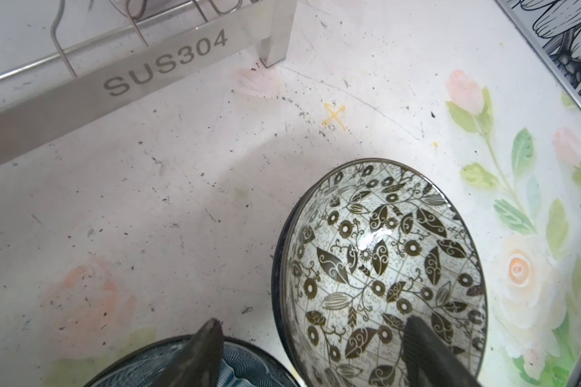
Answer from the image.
Is the dish rack @ (22, 113) further left than the gripper is? (yes/no)
Yes.
Is the bowl @ (377, 259) to the gripper's left or to its right? Reply in plain English.
It's right for the bowl @ (377, 259).
how far forward must the claw go to be level with the bowl @ (377, 259)
Reply in plain English.
7.9 centimeters along the approach axis.
Gripper vs the dish rack @ (22, 113) in the camera picture: move up or move down to point straight at it? Reply in plain English.
The answer is up.
Along the tool's pointing axis, how far past the tip is the dish rack @ (22, 113)? Reply in plain English.
Roughly 5.1 centimeters ahead of the tips.
